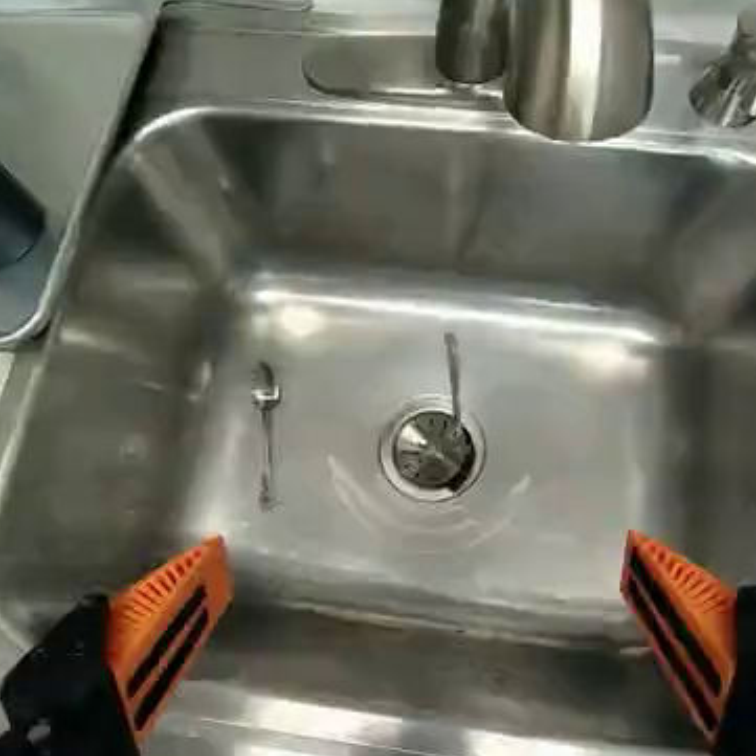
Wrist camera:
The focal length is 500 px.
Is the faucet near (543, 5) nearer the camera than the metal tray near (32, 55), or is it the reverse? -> faucet
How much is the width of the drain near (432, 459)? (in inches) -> 4
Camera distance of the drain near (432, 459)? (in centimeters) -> 55
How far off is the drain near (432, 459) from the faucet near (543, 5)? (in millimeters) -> 420
